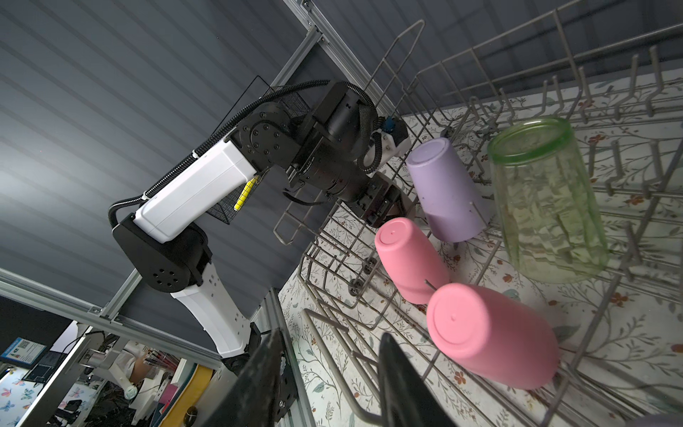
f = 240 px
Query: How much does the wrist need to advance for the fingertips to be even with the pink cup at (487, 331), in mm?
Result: 64 mm
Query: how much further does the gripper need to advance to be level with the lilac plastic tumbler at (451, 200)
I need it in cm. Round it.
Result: 23 cm
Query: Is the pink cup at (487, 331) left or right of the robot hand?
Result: Right
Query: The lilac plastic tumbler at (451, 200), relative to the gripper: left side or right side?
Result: Right
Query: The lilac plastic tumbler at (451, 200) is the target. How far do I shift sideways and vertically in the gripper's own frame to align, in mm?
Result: Right by 158 mm; down by 44 mm
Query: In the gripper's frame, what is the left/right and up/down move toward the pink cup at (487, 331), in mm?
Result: Right by 120 mm; down by 73 mm
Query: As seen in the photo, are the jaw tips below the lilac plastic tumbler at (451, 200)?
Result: Yes
